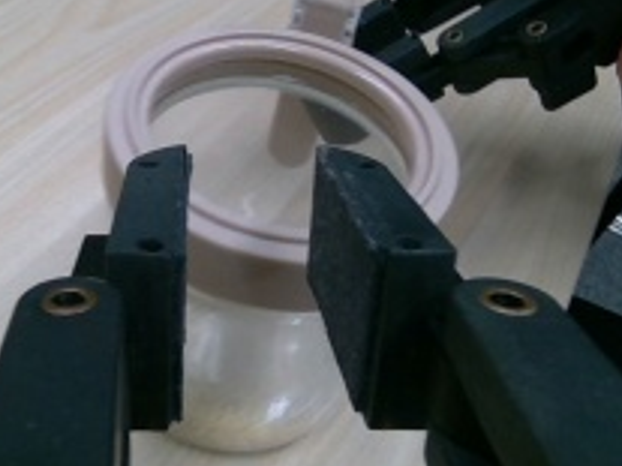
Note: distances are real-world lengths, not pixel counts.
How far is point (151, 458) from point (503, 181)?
0.633ft

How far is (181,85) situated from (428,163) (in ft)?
0.205

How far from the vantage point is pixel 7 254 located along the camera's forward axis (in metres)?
0.216

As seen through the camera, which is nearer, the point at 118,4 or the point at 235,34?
the point at 235,34

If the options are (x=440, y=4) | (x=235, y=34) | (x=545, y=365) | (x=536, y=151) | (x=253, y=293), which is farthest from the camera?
(x=536, y=151)

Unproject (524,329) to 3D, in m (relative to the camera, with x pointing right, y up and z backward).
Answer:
(0.022, -0.010, -0.074)

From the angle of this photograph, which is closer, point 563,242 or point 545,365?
point 545,365

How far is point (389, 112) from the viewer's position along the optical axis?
166mm

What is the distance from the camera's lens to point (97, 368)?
0.063 metres

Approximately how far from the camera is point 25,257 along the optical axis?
0.714ft

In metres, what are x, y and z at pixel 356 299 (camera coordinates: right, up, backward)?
(0.005, -0.009, -0.088)

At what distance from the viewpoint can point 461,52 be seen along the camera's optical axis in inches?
7.81

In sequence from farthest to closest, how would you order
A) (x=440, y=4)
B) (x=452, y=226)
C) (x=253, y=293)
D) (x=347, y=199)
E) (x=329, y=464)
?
(x=452, y=226) → (x=440, y=4) → (x=329, y=464) → (x=253, y=293) → (x=347, y=199)

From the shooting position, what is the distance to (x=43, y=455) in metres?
0.053

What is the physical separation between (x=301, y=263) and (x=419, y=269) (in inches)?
1.68

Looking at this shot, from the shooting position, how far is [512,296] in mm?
81

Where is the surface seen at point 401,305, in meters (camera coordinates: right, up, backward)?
(0.011, -0.009, -0.083)

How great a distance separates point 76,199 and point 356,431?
0.426 feet

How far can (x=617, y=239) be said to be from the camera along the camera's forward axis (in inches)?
49.43

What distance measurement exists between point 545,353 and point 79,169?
216mm

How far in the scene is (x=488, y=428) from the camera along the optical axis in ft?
0.224

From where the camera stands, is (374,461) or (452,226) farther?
(452,226)
